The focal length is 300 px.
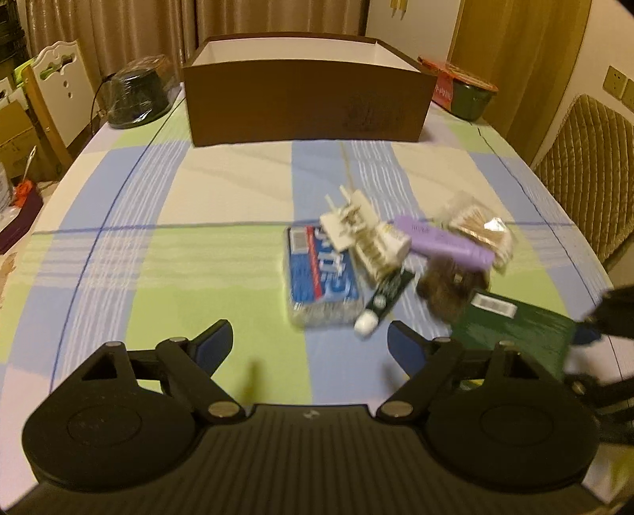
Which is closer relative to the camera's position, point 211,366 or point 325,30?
point 211,366

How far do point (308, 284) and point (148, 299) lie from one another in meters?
0.13

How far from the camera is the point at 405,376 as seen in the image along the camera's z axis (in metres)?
0.19

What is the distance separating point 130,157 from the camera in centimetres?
34.1

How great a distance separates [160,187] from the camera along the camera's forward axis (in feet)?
1.00

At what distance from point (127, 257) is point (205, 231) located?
0.265ft

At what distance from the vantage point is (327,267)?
215 mm

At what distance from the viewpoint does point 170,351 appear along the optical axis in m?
0.09

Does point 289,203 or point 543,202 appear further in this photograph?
point 543,202

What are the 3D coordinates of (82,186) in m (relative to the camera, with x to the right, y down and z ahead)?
(-0.307, -0.088, 0.300)

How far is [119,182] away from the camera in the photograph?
307 mm

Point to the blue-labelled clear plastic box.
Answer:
[323,277]

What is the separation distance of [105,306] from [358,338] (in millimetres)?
212

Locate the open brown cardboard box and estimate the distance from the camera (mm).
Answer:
(305, 107), 342 mm

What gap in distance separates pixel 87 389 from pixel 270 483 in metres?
0.05

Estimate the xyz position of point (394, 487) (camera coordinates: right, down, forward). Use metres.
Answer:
(0.014, 0.041, 0.038)

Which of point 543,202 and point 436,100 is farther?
point 436,100

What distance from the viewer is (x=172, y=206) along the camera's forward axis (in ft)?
0.94

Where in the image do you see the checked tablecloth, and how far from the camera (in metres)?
[198, 269], 0.239 metres

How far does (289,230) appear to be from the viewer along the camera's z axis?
0.782 feet
